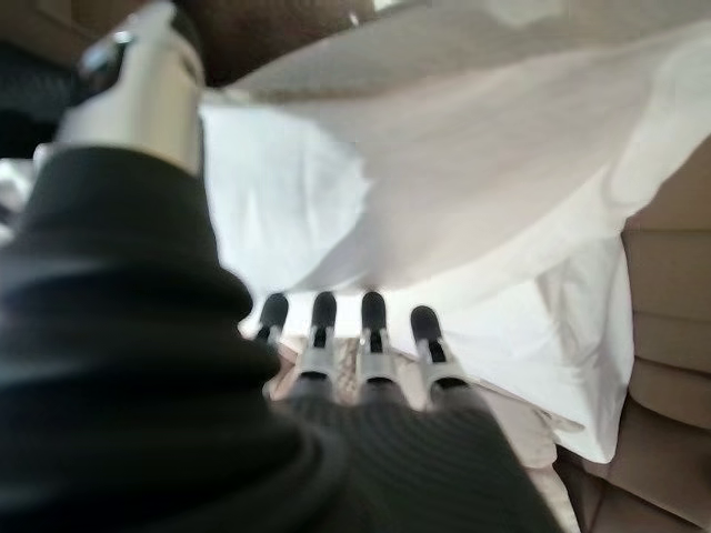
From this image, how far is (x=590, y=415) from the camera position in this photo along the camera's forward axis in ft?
1.896

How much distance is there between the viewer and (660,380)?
58.8cm

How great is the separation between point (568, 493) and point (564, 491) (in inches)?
0.94

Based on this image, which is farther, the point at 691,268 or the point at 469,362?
the point at 469,362

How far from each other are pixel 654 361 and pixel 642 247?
0.993 ft

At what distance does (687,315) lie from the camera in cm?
44.8

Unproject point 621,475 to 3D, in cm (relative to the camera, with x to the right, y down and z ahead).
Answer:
(65.7, 43.5, 69.8)

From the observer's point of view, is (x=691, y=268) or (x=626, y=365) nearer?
(x=691, y=268)

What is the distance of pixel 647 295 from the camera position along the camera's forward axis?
0.456 metres

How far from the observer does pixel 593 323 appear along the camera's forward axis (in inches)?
17.95

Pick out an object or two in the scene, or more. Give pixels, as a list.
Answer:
- duvet (467, 167)

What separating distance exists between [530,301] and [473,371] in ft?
1.153

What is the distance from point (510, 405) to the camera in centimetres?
70.4

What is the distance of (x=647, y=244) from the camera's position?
397 mm

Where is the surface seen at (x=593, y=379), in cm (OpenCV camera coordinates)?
(43.9, 16.6, 52.3)

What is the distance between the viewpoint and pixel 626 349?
52.5 centimetres

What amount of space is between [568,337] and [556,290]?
0.096 m
